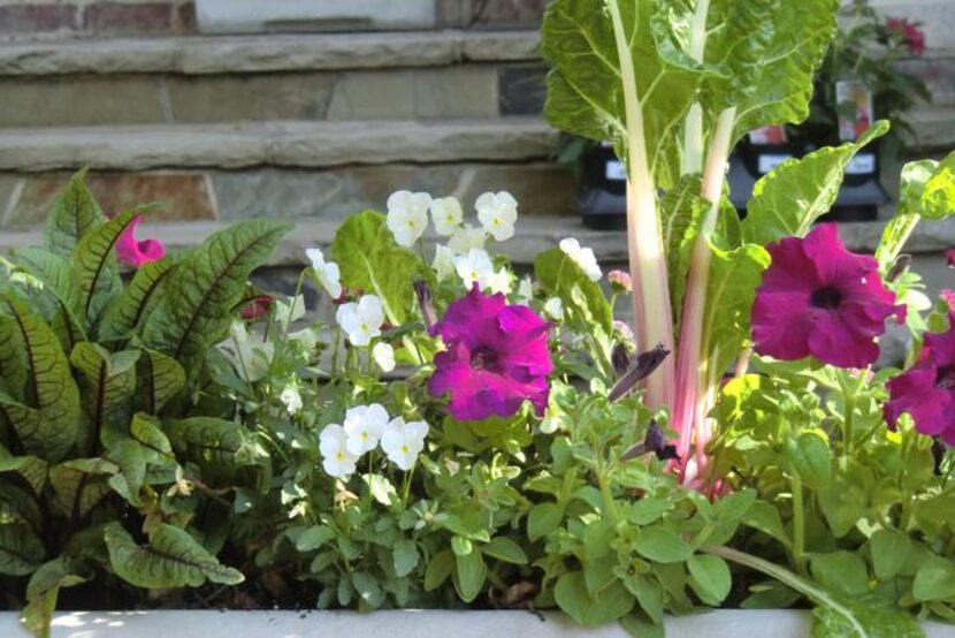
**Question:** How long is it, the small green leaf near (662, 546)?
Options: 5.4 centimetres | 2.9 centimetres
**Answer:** 2.9 centimetres

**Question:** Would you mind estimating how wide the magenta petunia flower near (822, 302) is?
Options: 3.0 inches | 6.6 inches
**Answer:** 3.0 inches

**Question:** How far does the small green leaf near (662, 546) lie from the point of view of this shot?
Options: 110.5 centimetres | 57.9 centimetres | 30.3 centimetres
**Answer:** 110.5 centimetres

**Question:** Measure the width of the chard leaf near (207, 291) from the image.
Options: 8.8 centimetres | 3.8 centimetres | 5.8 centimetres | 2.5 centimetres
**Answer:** 3.8 centimetres

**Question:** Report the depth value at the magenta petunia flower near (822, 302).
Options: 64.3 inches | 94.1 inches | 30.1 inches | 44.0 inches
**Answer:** 44.0 inches

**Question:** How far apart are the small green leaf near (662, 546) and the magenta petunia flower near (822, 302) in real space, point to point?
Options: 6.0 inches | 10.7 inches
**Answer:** 6.0 inches

